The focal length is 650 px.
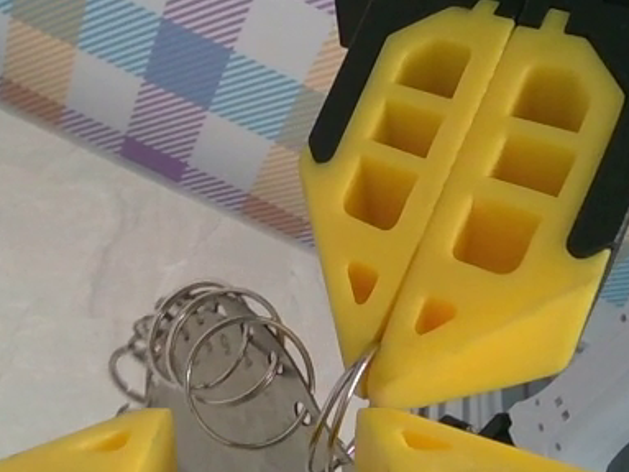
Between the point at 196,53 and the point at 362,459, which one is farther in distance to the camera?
the point at 196,53

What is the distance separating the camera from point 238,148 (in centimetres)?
79.6

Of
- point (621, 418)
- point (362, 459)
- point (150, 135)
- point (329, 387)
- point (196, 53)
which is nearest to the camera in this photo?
point (362, 459)

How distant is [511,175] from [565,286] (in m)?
0.021

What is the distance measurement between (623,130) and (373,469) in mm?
60

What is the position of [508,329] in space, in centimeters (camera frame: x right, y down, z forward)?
(2.8, 1.3, 9.6)

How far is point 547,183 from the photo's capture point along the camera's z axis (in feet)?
0.338

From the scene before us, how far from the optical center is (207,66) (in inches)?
28.84

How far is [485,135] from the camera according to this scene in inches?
4.06

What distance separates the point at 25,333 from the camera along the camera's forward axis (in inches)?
21.92

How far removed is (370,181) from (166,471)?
55 mm

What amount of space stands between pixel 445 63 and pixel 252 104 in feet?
2.170

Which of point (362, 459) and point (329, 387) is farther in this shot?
point (329, 387)

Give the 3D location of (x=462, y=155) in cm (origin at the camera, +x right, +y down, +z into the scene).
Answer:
(2.3, -1.3, 10.3)

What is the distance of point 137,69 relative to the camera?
749 millimetres

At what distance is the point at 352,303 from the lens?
0.336ft

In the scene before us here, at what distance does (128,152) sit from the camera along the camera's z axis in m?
0.828
